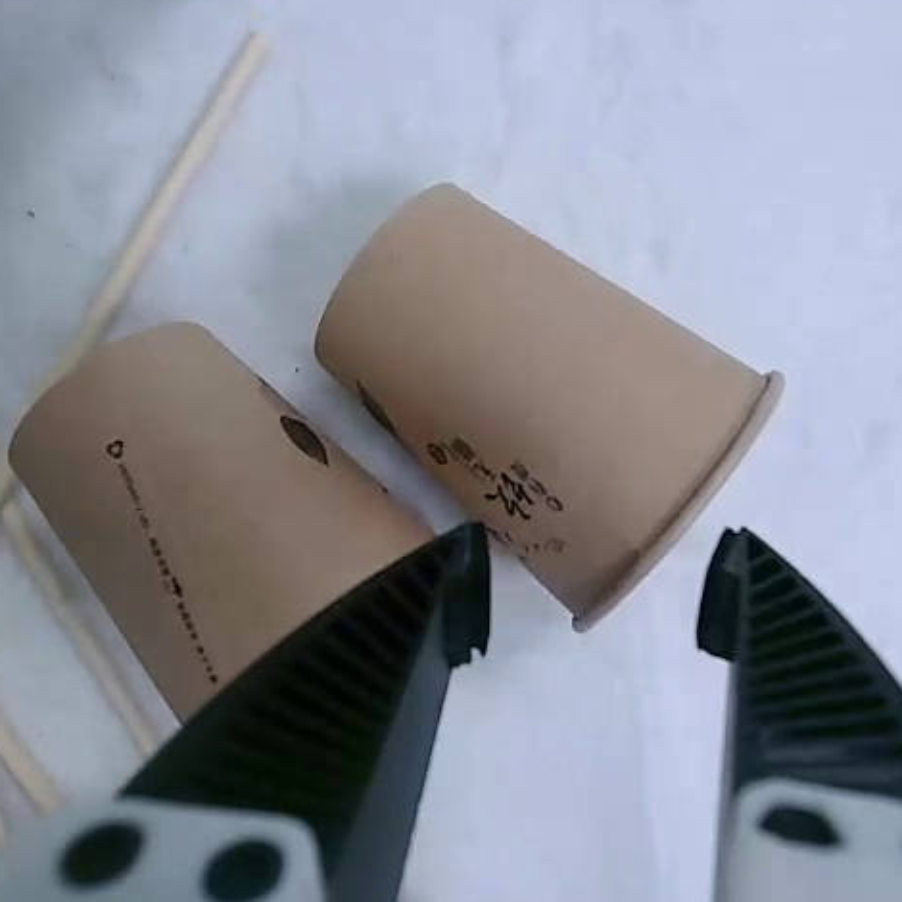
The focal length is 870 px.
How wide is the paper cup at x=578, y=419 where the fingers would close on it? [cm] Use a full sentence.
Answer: The paper cup at x=578, y=419 measures 5.5 cm across.
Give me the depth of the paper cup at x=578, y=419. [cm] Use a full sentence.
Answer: Measured from the camera, the paper cup at x=578, y=419 is 17.0 cm away.
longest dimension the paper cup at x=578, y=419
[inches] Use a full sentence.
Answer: At full length, the paper cup at x=578, y=419 measures close to 3.4 in.
